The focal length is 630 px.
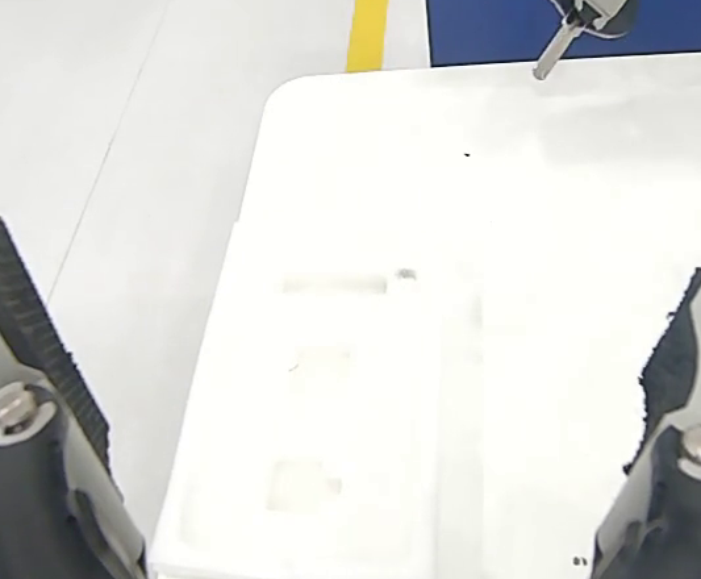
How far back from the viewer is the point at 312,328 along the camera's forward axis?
0.543m

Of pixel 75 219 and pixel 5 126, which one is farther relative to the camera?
pixel 5 126

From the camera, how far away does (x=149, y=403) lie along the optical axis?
1242 mm

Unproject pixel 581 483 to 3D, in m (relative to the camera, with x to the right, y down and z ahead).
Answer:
(0.171, 0.143, 0.470)

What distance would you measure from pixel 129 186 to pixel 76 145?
248mm

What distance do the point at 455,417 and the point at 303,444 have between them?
0.405 ft

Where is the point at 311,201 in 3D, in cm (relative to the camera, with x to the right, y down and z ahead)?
(-4.1, -9.1, 65.6)

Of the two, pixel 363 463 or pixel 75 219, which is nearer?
pixel 363 463

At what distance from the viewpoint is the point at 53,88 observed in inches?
71.00

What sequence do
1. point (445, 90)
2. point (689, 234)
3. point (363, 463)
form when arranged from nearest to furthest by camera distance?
1. point (363, 463)
2. point (689, 234)
3. point (445, 90)

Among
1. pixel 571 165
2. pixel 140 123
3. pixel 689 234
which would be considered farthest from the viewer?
pixel 140 123

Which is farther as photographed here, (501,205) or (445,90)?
(445,90)

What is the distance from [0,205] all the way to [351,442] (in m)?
1.459

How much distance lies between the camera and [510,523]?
465 mm

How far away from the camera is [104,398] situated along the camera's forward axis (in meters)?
1.264

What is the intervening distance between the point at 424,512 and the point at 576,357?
18.6 centimetres

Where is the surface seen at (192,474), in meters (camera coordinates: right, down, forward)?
(-0.117, 0.137, 0.481)

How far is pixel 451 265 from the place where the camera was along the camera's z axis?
0.587m

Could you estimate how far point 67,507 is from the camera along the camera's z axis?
0.078 meters

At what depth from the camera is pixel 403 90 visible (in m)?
0.721

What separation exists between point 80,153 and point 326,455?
4.722 feet

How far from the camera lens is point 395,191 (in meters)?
0.643

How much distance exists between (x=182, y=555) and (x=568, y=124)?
1.777 ft
